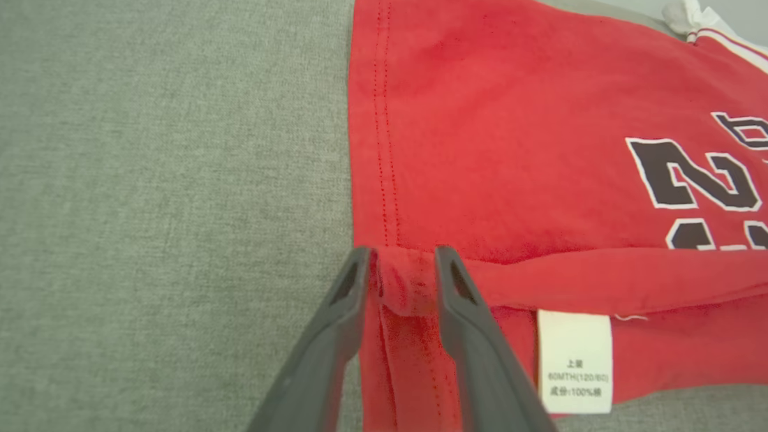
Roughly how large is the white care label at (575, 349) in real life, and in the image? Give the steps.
Physical size ≈ 3.0 cm
Edges: (575, 313), (575, 414)
Size in the image = 414 - 313 = 101 px
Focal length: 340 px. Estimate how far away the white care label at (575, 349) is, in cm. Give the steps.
Depth = focal length * physical size / size in the image = 340 * 3.0 / 101 = 10.1 cm
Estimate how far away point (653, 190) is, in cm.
15.6
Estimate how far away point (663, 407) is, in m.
0.12
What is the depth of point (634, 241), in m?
0.14
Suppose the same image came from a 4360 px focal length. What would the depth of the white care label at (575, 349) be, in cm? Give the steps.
Depth = focal length * physical size / size in the image = 4360 * 3.0 / 101 = 129.5 cm
